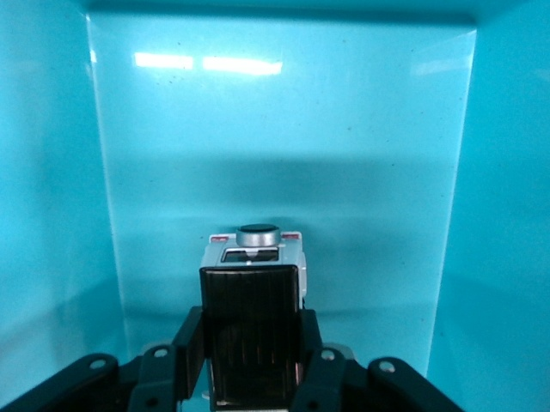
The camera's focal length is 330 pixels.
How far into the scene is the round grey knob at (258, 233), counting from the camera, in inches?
around 6 in
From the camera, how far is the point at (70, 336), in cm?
around 16 cm
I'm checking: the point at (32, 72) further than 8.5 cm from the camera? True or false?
true
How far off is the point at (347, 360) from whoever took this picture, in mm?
around 119 mm
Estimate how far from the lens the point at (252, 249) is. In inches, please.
around 6 in
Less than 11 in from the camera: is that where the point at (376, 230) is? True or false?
true
